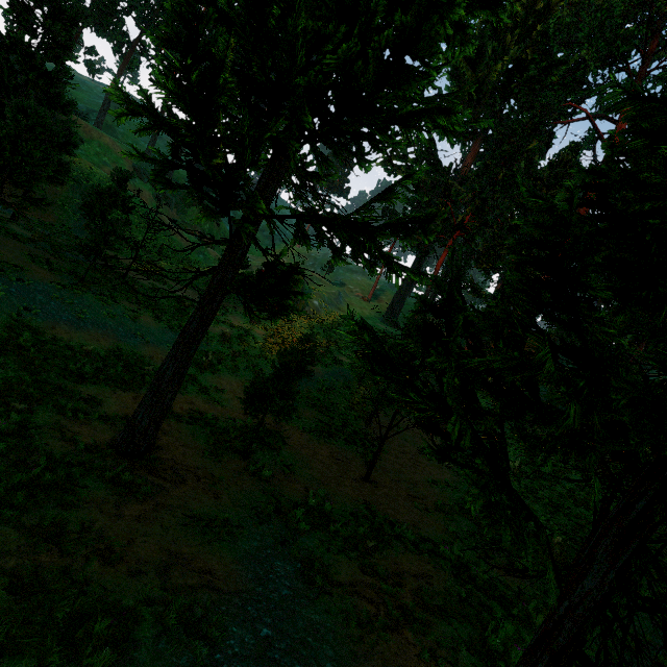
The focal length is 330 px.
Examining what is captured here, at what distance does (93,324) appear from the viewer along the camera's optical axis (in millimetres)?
14266

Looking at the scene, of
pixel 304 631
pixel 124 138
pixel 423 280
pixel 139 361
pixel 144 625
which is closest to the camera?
pixel 144 625

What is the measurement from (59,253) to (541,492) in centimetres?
2642

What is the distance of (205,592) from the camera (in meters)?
4.70

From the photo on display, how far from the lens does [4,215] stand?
21.6 metres

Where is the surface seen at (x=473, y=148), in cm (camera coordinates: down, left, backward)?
(-2444, -1852, -4406)

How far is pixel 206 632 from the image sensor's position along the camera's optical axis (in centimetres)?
407

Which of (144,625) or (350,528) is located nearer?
(144,625)

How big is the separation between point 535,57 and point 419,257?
2407cm

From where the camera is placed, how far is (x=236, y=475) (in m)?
9.16

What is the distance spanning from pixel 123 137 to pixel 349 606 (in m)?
75.0

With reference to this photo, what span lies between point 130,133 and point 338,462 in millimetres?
73321

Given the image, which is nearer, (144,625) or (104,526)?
(144,625)

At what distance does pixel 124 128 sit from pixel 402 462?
2929 inches

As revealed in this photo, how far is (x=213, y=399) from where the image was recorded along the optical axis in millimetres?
13430

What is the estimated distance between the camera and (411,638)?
5207 millimetres

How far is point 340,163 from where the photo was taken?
302 inches

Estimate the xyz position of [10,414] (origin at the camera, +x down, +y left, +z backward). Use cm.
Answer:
(170, 678, -701)

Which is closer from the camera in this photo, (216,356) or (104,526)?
(104,526)

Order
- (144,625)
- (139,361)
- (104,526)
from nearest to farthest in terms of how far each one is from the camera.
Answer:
(144,625) → (104,526) → (139,361)

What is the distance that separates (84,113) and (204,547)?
244ft

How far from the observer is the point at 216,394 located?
14.3m

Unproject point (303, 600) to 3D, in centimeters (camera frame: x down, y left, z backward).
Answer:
(418, 46, -521)
